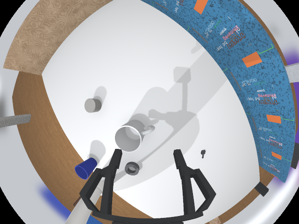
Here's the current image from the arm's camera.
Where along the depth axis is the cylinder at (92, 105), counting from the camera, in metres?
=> 0.320 m
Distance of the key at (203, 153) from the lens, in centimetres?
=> 34.8 cm
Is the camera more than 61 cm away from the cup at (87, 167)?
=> no
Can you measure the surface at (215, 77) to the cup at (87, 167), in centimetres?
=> 59.9 cm
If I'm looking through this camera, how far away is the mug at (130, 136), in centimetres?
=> 36.0 cm
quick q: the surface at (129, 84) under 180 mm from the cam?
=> no
